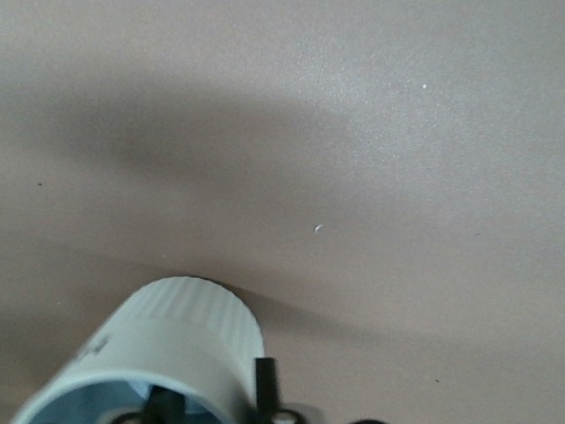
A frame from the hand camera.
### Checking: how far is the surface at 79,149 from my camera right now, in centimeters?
Looks like 21.4 centimeters.

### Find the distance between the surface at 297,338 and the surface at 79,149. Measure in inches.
Roughly 5.5 inches in a straight line.

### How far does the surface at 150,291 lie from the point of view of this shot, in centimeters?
I'd say 21.2 centimeters.

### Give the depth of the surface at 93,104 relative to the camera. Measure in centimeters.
The surface at 93,104 sits about 21.0 centimeters away.

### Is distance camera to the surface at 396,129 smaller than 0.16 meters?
Nope.

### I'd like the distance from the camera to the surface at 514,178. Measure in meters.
About 0.217 meters.

